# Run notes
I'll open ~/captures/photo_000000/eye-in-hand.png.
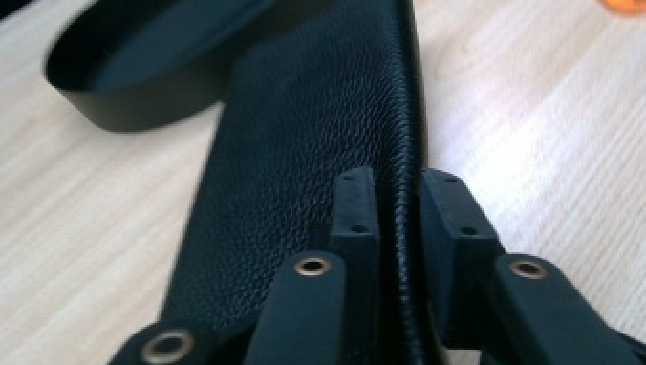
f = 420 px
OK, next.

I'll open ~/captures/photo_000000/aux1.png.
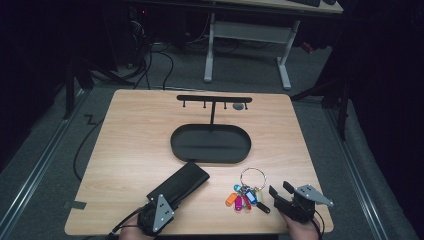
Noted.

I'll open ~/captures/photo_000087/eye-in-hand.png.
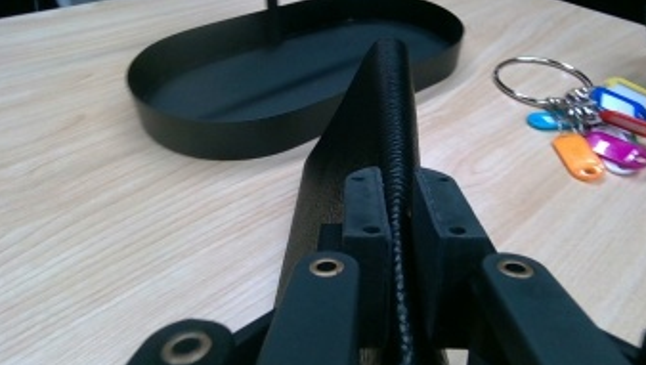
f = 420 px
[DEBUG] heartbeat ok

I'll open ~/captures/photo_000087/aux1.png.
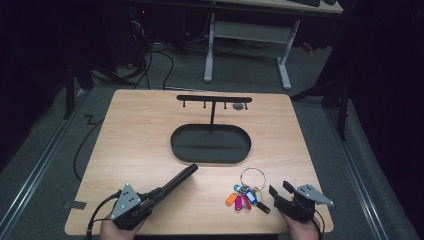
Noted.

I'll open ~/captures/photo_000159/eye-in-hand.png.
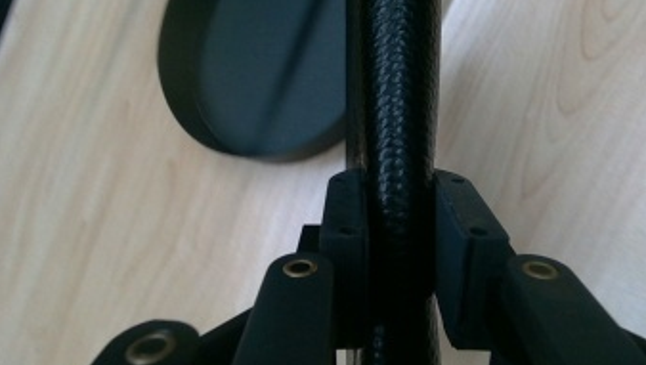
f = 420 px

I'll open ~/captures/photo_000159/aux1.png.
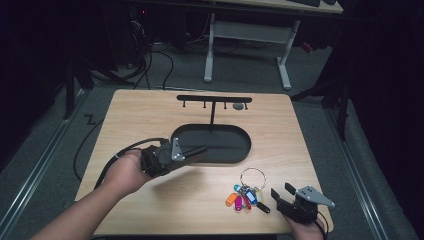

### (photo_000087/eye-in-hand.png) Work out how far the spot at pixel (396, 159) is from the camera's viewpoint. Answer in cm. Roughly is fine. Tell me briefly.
Roughly 13 centimetres from the viewpoint.

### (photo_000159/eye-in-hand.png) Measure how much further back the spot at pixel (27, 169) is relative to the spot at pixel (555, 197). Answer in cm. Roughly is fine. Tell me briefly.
Approximately 16 centimetres.

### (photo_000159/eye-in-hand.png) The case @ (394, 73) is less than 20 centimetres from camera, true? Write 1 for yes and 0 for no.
1

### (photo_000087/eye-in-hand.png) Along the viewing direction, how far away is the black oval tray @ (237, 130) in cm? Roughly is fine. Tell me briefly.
26 centimetres.

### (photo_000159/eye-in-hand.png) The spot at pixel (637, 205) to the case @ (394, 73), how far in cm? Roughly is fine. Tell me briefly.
Just about 17 centimetres.

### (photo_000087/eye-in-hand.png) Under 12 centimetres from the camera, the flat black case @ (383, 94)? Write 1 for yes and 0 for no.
0

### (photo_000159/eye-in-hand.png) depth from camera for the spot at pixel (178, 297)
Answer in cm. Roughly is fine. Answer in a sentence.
I'd say 29 centimetres.

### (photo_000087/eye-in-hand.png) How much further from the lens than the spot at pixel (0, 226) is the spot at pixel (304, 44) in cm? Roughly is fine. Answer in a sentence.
Depth difference is 17 centimetres.

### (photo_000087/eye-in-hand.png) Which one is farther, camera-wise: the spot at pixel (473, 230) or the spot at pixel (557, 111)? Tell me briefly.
The spot at pixel (557, 111), by depth.

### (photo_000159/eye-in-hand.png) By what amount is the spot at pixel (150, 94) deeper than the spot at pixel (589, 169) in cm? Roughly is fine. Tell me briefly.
12 centimetres, approximately.

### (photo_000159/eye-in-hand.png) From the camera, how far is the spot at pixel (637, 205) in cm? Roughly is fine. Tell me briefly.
Depth: 18 centimetres.

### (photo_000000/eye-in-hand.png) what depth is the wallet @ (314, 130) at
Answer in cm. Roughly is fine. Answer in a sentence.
I'd say 16 centimetres.

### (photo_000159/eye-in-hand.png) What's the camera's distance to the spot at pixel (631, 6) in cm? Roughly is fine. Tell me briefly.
Roughly 19 centimetres.

